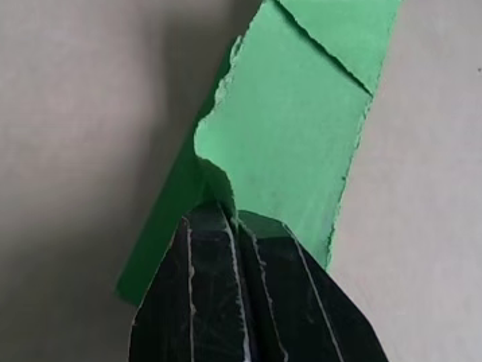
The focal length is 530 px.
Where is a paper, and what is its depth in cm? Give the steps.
Pixel: (271, 144)
Edges: (211, 95), (351, 161)
Size in pixels = sqrt((351 - 211)^2 + (161 - 95)^2) = 155 px
True size ≈ 3.8 cm
Depth = focal length * true size / size in pixels = 530 * 3.8 / 155 = 13.0 cm
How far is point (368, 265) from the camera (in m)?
0.12
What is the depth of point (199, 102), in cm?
12.5
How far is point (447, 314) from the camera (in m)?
0.12
